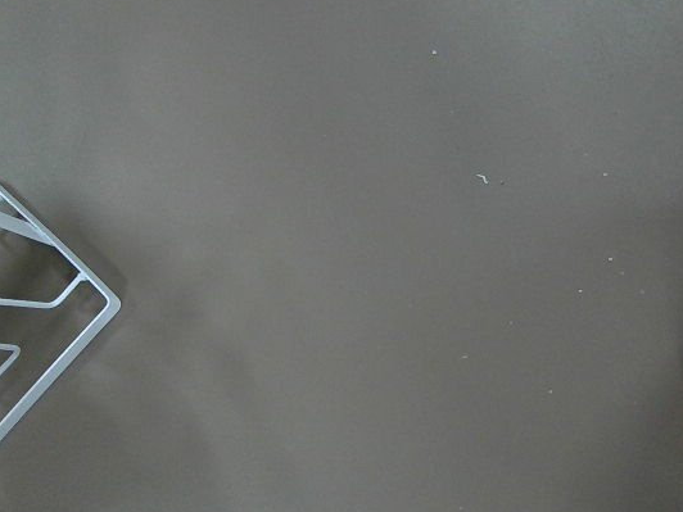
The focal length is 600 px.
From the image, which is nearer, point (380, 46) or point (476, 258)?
point (476, 258)

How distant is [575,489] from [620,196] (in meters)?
0.166

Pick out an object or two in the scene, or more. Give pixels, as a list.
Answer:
- white wire rack (0, 311)

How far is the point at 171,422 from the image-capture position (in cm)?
34.9

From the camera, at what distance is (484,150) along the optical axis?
1.176 ft

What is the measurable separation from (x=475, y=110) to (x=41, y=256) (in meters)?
0.284

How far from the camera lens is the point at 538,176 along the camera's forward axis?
352 mm

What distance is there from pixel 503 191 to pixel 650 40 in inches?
5.11

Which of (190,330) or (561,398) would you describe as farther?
(190,330)

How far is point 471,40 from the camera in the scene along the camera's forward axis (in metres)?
0.373

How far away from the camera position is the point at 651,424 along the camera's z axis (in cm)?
32.0

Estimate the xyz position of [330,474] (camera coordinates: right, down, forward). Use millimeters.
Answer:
(-6, 122, 333)

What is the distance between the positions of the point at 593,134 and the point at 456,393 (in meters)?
0.173

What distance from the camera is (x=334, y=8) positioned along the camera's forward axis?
0.387 metres

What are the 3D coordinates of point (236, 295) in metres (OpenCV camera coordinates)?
(-0.063, 0.024, 0.359)

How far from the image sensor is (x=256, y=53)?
38.8cm

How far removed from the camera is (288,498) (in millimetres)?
333

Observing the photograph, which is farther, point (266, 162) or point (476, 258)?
point (266, 162)
